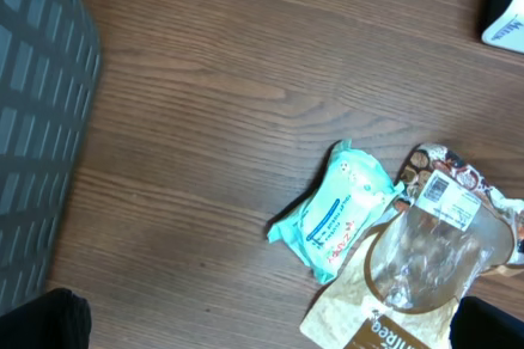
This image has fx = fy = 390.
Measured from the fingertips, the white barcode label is 12.4 in away.
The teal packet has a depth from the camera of 13.9 in.
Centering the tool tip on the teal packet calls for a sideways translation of 1.9 in to the right.
